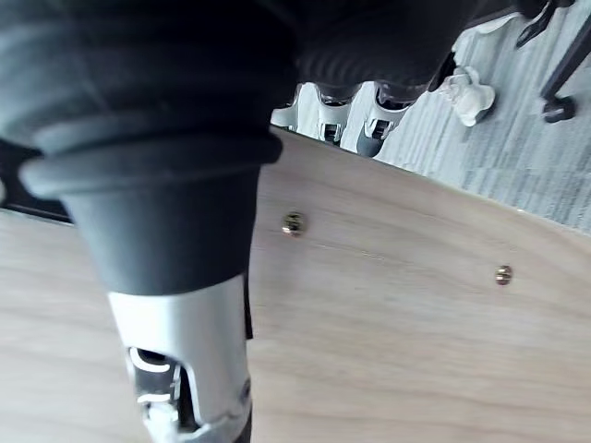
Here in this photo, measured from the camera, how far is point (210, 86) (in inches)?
1.93

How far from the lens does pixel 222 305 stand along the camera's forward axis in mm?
67

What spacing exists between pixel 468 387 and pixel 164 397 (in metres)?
0.167

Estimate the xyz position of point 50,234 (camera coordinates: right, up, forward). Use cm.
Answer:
(-9.7, -0.1, 11.3)

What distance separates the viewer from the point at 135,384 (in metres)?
0.074

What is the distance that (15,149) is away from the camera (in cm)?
9.9

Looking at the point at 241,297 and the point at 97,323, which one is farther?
the point at 97,323

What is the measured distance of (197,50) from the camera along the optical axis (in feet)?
0.152

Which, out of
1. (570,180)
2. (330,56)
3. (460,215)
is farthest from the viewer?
(570,180)

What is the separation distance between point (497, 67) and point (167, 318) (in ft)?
3.887

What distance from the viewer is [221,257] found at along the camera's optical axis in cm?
6.4

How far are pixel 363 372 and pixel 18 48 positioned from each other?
160 millimetres

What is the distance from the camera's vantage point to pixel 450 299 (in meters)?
0.141

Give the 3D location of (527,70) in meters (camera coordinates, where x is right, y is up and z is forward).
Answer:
(0.703, 0.476, 0.791)

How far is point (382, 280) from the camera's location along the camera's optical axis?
0.130 m

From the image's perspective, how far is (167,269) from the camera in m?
0.061

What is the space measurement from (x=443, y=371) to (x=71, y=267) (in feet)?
0.616

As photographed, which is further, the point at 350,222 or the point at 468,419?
the point at 468,419

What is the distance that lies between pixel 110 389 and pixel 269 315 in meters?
0.080

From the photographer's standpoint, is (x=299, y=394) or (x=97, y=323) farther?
(x=299, y=394)

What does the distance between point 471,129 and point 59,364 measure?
3.683 feet

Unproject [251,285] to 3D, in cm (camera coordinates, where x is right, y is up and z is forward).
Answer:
(-1.7, -2.4, 12.7)

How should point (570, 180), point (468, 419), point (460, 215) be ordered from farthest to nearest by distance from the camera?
point (570, 180)
point (468, 419)
point (460, 215)
